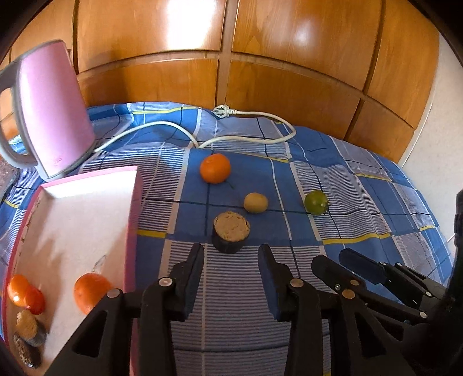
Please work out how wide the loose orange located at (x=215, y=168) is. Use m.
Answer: 0.041 m
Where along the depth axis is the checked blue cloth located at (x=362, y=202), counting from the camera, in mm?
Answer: 239 mm
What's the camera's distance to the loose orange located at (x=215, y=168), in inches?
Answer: 8.6 in
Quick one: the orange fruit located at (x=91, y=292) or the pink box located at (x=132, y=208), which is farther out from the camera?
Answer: the pink box
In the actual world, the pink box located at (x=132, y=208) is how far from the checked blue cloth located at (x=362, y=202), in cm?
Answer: 32.8 cm
